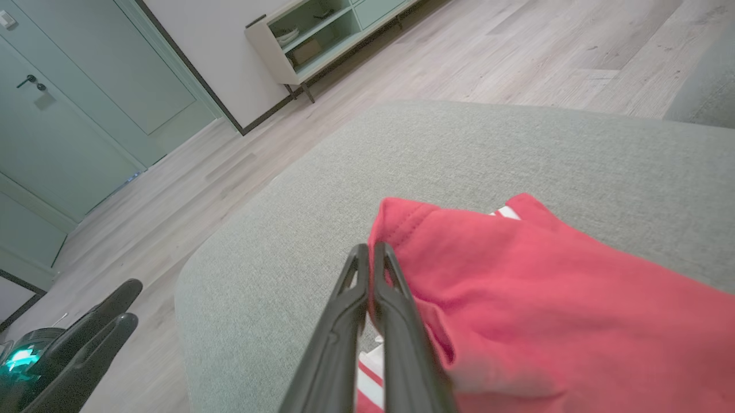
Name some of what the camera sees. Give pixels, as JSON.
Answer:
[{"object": "garment", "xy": [545, 298]}]

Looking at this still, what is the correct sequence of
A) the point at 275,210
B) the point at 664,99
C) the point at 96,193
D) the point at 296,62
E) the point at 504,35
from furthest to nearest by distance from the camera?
the point at 96,193 > the point at 296,62 > the point at 504,35 > the point at 664,99 > the point at 275,210

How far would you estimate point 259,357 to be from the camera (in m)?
0.24

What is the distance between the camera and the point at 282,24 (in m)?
1.62

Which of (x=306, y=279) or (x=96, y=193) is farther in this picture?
(x=96, y=193)

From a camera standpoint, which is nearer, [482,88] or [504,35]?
[482,88]

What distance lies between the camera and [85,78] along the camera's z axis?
1.71 meters

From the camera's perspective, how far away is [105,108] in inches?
71.98

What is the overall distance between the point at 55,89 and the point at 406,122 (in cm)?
247.2

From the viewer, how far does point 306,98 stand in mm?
1898

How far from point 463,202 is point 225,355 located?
0.856 ft

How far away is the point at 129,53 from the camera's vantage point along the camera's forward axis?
69.89 inches

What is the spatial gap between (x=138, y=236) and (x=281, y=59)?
4.205 feet

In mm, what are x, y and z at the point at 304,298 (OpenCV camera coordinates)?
(-57, 62, 254)

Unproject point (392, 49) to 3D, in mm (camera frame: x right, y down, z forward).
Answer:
(164, -1198, 1858)

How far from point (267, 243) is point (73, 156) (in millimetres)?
2488

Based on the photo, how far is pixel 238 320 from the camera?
28.5 cm

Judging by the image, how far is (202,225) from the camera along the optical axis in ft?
4.17
